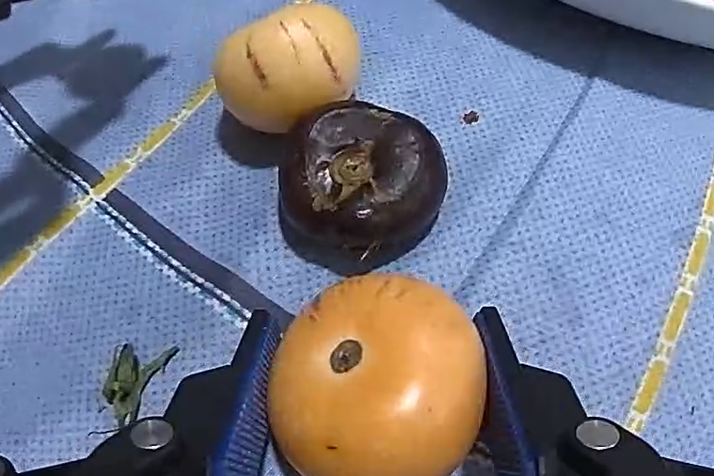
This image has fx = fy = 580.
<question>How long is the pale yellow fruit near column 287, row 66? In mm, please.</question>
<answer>40 mm</answer>
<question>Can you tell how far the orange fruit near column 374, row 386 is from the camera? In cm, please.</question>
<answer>9.5 cm</answer>
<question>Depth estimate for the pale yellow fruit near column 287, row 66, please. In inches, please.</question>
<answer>5.6 in</answer>
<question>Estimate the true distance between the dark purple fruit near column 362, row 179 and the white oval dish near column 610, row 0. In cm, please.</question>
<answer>9.8 cm</answer>
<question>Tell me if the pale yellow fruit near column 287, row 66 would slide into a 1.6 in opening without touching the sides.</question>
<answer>yep</answer>
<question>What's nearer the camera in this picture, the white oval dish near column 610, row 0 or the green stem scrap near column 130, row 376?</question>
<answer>the green stem scrap</answer>
